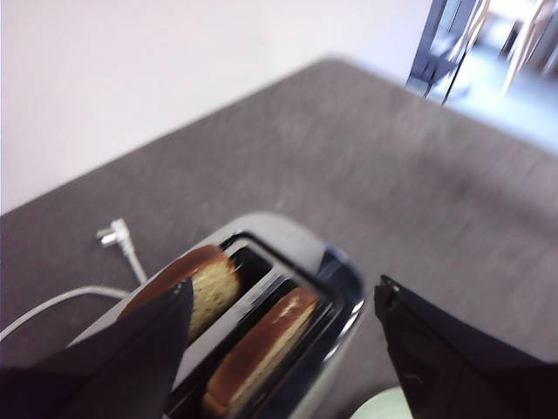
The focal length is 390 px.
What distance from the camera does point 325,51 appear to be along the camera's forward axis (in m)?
1.043

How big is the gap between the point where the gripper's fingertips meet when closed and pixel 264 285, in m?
0.223

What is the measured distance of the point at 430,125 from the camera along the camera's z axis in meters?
0.853

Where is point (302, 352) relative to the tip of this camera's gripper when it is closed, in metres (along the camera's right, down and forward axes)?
(0.012, 0.079, 0.181)

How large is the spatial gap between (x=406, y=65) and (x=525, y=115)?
145.3cm

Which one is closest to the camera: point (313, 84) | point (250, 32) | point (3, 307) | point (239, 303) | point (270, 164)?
point (239, 303)

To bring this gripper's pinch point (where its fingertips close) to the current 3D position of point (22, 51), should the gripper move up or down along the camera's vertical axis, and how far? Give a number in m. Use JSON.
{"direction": "up", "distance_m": 0.229}

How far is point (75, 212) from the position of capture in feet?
1.987

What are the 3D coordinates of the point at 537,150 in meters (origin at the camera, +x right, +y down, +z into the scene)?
(0.519, -0.122, 0.819)

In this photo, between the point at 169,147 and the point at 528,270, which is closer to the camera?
the point at 528,270

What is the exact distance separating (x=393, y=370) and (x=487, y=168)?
47.4 centimetres

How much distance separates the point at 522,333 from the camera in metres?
0.528

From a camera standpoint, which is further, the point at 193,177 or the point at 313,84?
the point at 313,84

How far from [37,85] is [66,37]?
0.250 feet

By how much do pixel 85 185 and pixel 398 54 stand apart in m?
1.196

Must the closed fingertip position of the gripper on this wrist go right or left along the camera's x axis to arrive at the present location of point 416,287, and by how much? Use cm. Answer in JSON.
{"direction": "right", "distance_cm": 18.5}

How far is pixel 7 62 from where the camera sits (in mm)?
491

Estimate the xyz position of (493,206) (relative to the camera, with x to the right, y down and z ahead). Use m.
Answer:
(0.361, -0.006, 0.693)

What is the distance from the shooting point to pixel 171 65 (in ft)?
2.256

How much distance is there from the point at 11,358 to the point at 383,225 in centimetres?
53.0

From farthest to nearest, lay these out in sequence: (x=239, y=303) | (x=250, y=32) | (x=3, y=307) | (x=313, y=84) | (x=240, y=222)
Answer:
1. (x=313, y=84)
2. (x=250, y=32)
3. (x=3, y=307)
4. (x=240, y=222)
5. (x=239, y=303)

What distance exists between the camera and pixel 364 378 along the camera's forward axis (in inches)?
18.25

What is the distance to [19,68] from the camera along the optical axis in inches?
19.93

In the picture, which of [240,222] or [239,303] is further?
[240,222]

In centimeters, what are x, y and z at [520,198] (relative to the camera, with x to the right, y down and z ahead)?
(42.1, -2.0, 71.3)

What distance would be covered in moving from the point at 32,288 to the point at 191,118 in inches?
16.60

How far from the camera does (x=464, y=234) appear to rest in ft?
2.110
